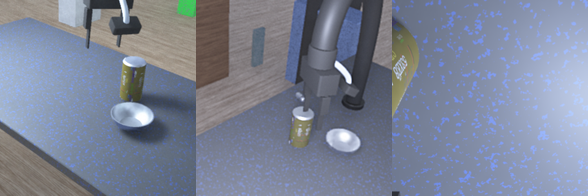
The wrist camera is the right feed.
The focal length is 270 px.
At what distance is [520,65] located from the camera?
260mm

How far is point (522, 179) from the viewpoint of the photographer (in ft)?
1.058

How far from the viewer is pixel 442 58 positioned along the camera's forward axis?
0.821 feet

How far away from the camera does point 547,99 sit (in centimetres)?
27.8

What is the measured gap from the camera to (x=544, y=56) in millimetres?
257

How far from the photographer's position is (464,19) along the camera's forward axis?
0.776 ft

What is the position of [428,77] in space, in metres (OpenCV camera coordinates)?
(-0.059, -0.020, 0.257)

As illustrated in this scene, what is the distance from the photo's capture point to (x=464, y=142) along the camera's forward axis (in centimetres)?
29.3

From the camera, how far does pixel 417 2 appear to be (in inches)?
8.95

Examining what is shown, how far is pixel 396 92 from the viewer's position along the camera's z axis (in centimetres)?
16.4
